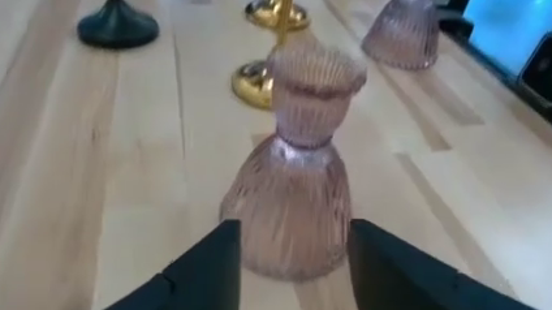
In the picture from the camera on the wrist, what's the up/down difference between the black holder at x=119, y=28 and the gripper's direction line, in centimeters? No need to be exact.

Up 5 cm

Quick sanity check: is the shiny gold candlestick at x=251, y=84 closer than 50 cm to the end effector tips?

Yep

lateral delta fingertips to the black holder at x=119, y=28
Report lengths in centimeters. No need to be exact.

Left 13 cm

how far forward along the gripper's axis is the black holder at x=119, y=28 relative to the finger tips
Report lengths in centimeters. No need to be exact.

Roughly 28 cm

